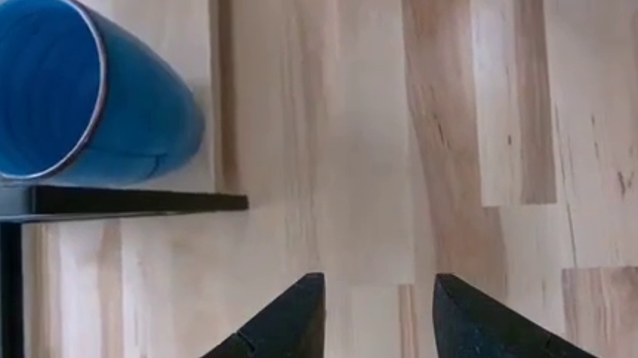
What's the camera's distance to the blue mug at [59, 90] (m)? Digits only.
0.273
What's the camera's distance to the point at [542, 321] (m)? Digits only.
0.279
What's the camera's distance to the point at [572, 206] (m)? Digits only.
0.281
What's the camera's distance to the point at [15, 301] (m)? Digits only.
0.385
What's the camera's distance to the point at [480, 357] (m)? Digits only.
0.077
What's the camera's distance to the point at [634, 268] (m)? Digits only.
0.268
